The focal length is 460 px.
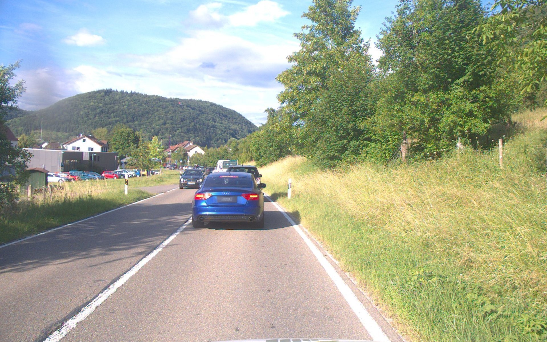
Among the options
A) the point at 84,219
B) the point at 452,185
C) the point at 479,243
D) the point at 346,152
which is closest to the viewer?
the point at 479,243

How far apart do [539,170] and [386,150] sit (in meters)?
16.6

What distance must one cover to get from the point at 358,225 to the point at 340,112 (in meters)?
18.6

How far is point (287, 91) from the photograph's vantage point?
34.9m

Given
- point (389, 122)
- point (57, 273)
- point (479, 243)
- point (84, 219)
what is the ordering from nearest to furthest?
point (57, 273) < point (479, 243) < point (84, 219) < point (389, 122)

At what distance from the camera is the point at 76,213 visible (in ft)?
44.3

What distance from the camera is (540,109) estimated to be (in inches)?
1260

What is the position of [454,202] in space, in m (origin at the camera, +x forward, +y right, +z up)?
(10.25, 3.93, -0.73)

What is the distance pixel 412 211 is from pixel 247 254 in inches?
154

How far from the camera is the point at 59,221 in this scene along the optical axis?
12.0 meters

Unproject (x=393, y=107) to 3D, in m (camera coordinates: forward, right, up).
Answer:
(17.15, 4.31, 2.14)

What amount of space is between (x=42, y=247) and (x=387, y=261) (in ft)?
20.9

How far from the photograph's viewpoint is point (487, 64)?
16772mm

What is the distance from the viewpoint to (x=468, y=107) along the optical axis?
53.0 ft

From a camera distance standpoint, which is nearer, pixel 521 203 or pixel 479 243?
pixel 479 243

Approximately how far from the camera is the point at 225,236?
34.1 feet

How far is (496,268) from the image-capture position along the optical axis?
603cm

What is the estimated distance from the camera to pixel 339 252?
818cm

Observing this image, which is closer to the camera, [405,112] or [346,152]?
[405,112]

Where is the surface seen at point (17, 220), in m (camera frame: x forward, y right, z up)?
(11.80, -6.68, -1.28)

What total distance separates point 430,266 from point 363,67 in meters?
24.5

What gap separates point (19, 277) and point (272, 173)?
38.8 metres

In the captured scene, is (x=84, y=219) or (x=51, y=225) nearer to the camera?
(x=51, y=225)
